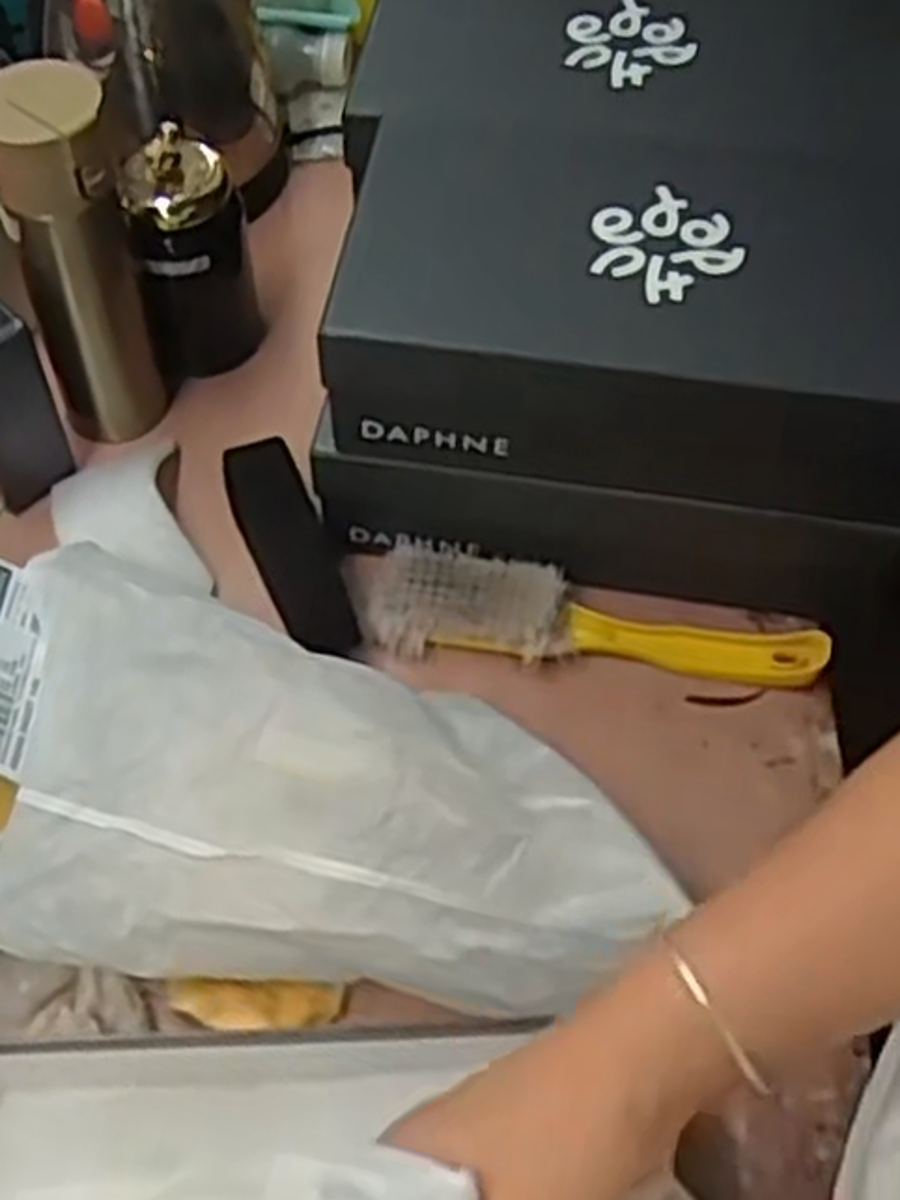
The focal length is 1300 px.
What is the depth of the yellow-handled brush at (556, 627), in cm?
68.5
